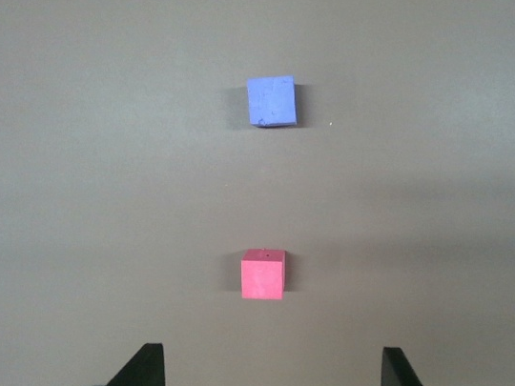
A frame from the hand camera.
1. To pick up the block at x=271, y=94, how wide is it across?
Edge to edge, the block at x=271, y=94 spans 6.0 cm.
